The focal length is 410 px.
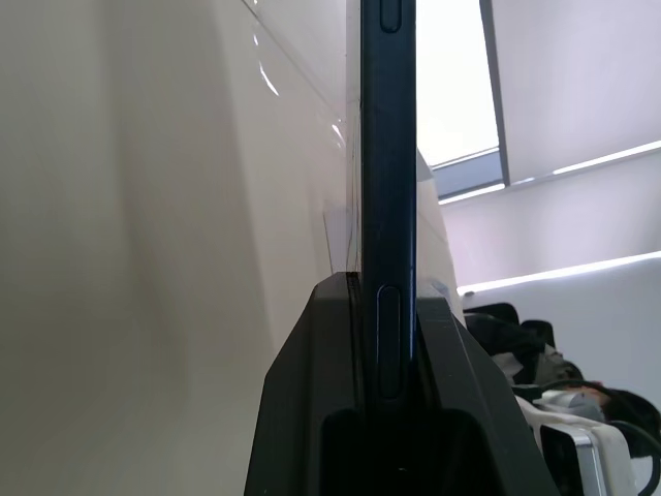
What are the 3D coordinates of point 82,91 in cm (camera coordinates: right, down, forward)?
(-7.5, -4.7, 12.0)

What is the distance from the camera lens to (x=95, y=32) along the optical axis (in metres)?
0.129

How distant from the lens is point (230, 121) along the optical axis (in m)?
0.190

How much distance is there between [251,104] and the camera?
211mm

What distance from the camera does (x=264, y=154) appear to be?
213 mm

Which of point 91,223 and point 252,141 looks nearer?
point 91,223

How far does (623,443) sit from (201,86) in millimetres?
272

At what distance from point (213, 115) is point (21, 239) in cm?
10.2

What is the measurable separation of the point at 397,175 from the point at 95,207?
0.308ft

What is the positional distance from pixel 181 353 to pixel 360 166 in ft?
0.316

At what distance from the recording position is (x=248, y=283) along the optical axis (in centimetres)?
17.3

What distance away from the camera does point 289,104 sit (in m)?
0.258

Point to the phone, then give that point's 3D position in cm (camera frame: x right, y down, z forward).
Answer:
[387,155], at (0.9, -1.5, 6.3)

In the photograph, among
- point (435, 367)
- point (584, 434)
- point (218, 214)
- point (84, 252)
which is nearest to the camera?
point (435, 367)

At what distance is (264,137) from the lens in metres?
0.217

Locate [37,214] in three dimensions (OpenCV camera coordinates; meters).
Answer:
(-0.074, -0.009, 0.101)

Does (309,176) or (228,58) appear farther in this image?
(309,176)

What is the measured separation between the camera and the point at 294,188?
0.773ft
